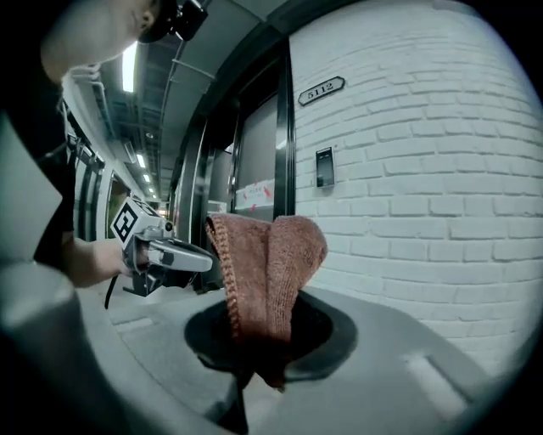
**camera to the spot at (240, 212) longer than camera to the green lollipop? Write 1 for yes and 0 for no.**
I'd need a view that shows the green lollipop, and this one doesn't.

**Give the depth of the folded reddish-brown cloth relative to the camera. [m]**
Maybe 0.07m.

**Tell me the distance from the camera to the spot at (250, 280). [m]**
Maybe 0.07m.

